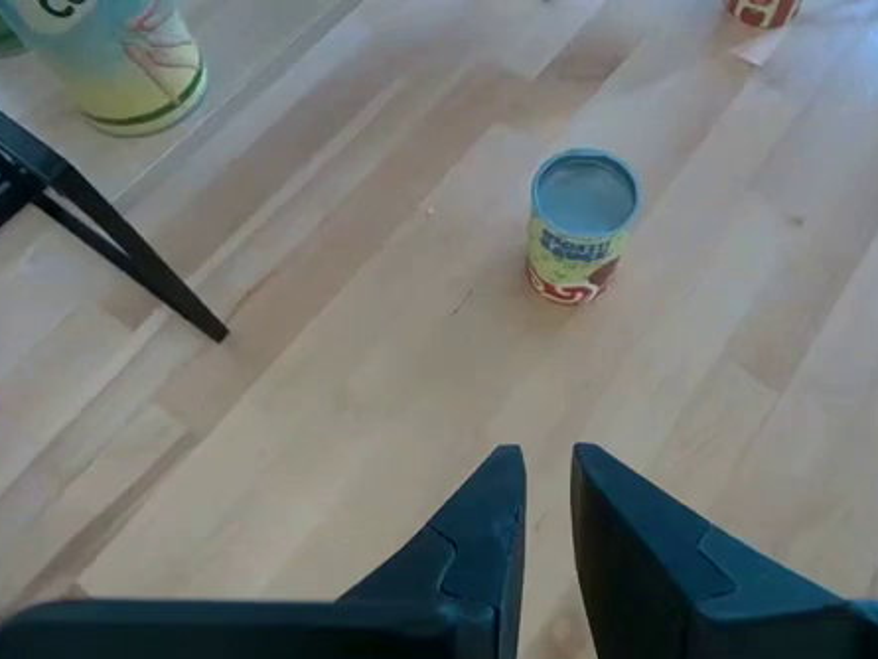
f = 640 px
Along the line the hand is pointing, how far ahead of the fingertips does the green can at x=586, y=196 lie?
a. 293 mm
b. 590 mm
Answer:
a.
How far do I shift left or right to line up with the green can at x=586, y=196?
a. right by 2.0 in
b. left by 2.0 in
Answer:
a.
